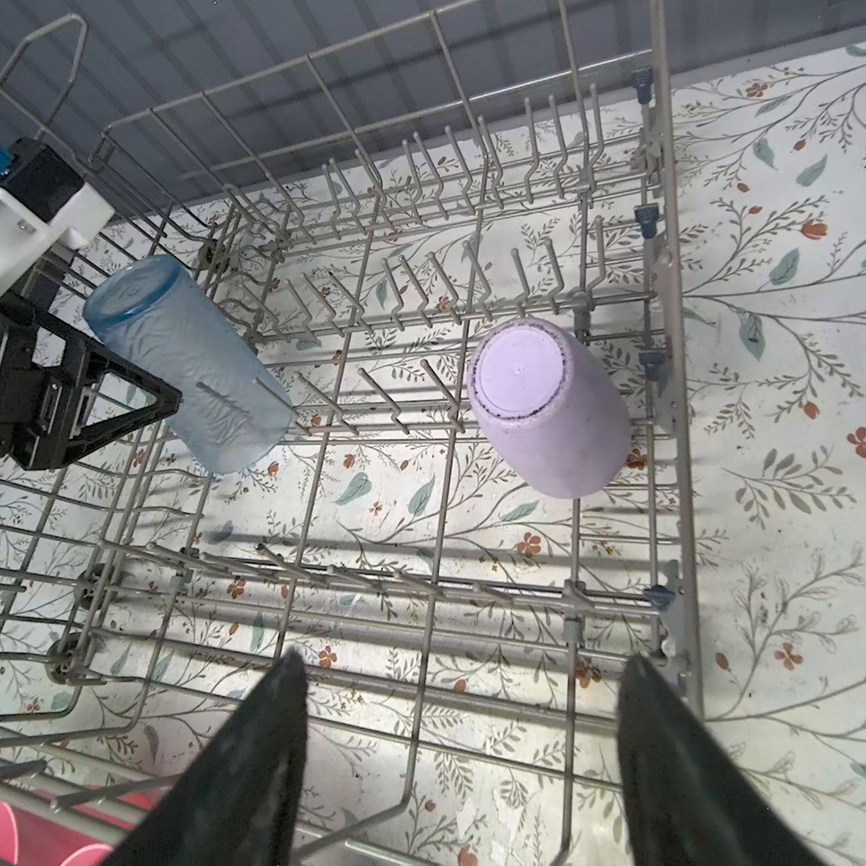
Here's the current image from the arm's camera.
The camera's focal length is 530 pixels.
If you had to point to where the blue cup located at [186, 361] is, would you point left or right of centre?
left
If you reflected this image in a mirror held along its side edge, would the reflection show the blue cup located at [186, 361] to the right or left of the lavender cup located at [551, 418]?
right
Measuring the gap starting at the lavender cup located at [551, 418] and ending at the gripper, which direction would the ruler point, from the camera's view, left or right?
left
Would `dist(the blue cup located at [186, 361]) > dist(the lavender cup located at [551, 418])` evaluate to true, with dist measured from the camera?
yes
